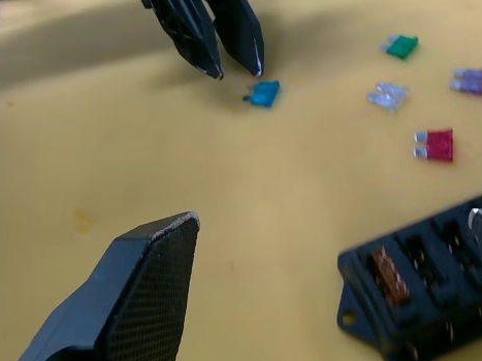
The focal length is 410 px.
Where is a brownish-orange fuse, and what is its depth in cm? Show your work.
Position in the image: (396, 292)
Edge pixels: (373, 251), (403, 304)
Size in the image = √((403 − 373)² + (304 − 251)²) = 61 px
Actual size ≈ 2.0 cm
Distance = focal length × actual size ÷ size in the image = 410 × 2.0 ÷ 61 = 13.4 cm
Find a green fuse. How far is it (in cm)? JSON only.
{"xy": [400, 46], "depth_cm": 25.1}
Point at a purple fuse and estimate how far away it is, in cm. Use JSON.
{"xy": [468, 80], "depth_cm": 22.8}
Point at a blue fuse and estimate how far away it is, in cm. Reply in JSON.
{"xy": [263, 93], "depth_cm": 24.0}
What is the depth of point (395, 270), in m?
0.134
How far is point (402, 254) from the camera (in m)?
0.142
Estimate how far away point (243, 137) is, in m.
0.225
